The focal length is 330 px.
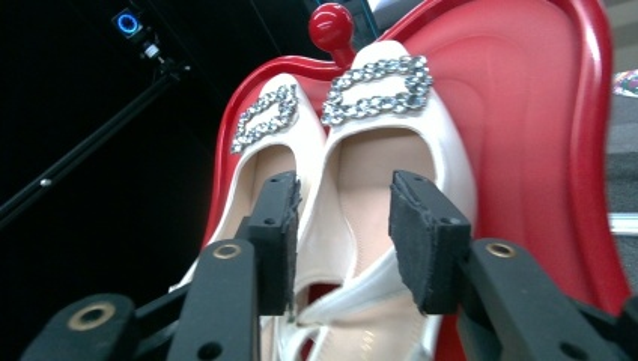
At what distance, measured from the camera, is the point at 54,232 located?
2.995ft

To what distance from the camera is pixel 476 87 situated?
7.32 inches

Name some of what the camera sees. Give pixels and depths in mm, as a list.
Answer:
- red knob (328, 24): 227 mm

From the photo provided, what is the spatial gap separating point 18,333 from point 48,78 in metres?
0.701

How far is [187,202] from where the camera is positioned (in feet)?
3.941

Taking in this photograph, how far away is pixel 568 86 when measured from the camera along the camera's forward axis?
0.159 meters

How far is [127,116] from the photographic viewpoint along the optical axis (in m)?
1.056

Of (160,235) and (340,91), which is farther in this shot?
(160,235)

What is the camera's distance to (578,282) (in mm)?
135

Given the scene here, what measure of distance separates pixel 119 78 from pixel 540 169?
1.232m

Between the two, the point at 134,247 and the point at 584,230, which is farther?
the point at 134,247

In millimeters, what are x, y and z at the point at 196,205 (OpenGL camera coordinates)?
(-458, -95, -1227)

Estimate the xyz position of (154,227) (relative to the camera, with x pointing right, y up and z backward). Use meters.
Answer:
(-0.561, -0.163, -1.114)

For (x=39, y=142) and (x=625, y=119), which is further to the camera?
(x=625, y=119)

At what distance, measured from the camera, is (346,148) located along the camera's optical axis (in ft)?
0.615

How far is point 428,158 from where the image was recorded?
172mm

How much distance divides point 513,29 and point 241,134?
0.176 meters

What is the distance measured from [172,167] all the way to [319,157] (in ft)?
3.651
